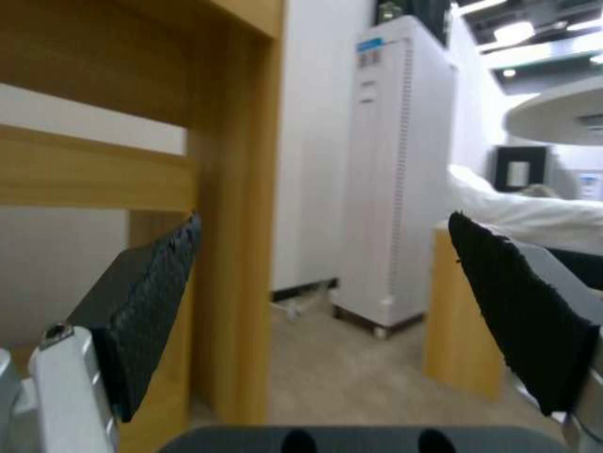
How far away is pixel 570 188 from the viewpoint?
4.27 m

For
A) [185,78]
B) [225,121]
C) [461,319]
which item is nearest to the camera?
[225,121]

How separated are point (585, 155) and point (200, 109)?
5.39 metres

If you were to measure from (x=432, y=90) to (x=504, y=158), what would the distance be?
13.358ft

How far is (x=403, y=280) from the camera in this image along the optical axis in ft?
4.41

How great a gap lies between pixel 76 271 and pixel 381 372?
1020mm

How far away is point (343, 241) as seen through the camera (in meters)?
1.44

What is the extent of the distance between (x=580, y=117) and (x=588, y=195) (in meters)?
4.30

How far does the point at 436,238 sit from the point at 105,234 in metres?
1.11

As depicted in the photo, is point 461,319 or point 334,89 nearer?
point 461,319

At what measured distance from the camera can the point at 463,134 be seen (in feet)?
11.78

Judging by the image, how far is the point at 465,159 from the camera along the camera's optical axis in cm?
369.3

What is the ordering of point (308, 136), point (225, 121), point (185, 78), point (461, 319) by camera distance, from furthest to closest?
point (308, 136)
point (461, 319)
point (185, 78)
point (225, 121)

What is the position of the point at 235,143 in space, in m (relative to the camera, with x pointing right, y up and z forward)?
(-0.157, 0.147, 0.710)

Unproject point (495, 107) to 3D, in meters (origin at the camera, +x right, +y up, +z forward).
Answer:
(2.892, 1.337, 4.504)

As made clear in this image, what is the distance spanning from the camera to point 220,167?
756 millimetres

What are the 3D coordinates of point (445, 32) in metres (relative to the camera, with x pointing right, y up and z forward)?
(1.372, 1.400, 2.889)

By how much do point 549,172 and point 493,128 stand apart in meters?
0.87

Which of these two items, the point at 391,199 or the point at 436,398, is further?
the point at 391,199

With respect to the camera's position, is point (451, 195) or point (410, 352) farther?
point (451, 195)

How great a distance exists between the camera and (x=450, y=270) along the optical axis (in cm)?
100.7

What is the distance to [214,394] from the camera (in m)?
0.78

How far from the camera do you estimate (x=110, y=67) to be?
724 mm
